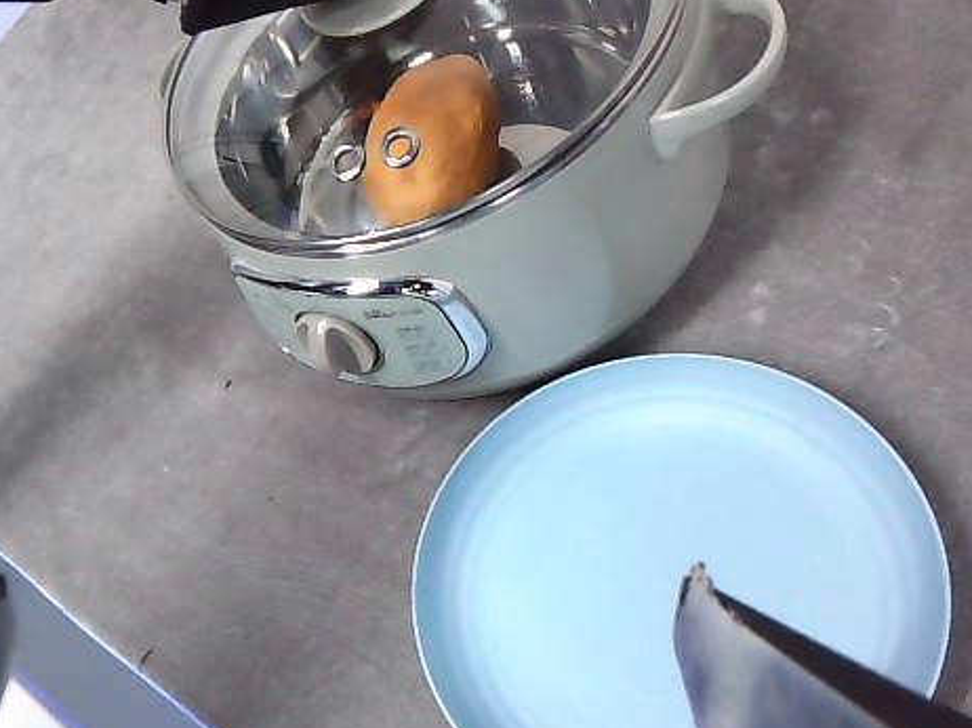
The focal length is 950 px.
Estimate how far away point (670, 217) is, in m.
0.396
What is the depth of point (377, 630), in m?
0.436
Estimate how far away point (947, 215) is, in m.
0.420
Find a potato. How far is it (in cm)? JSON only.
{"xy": [432, 133], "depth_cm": 42.6}
